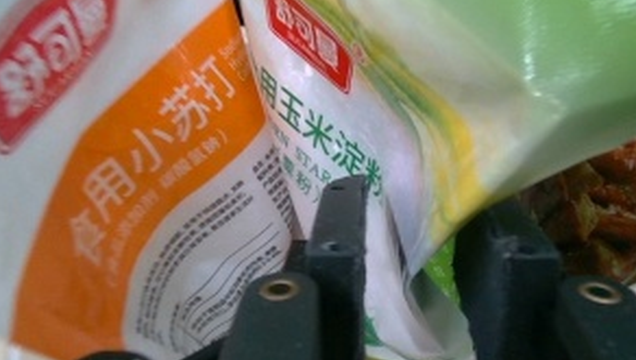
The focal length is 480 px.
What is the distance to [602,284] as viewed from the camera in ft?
0.218

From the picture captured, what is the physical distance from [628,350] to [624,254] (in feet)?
0.308

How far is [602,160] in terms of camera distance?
0.462 ft

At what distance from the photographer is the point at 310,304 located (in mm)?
66

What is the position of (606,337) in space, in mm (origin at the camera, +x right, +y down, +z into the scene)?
(36, 20, 56)

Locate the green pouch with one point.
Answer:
(512, 49)

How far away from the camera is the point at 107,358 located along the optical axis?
0.208 ft

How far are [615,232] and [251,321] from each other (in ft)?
0.395

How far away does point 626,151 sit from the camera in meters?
0.132

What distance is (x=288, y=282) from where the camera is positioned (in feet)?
0.233

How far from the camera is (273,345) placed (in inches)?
2.34

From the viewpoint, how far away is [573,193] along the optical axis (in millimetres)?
152

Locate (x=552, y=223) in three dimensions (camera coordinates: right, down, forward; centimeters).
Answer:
(8.4, 1.6, 16.3)
